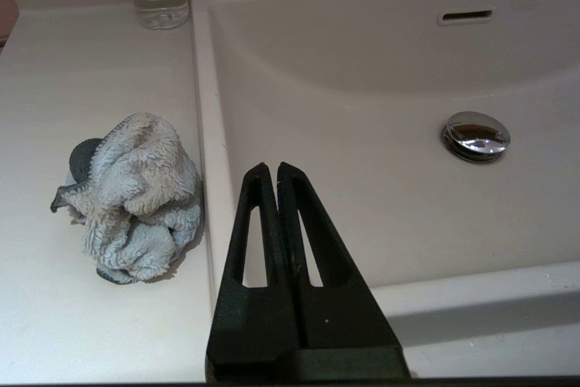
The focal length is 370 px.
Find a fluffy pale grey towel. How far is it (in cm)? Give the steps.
Position in the image: (135, 195)
Opposite edges: (94, 144), (176, 256)
Size in the image = sqrt((176 - 94)^2 + (256 - 144)^2) = 139 px
True size: about 8.7 cm
Depth = focal length * true size / size in the image = 370 * 8.7 / 139 = 23.2 cm
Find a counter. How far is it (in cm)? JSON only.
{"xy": [47, 96], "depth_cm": 39.9}
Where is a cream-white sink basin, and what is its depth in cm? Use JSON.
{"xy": [387, 96], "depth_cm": 42.0}
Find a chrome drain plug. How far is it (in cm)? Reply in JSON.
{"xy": [475, 135], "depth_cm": 35.9}
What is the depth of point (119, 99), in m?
0.391
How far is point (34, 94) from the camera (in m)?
0.403
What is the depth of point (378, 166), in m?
0.350
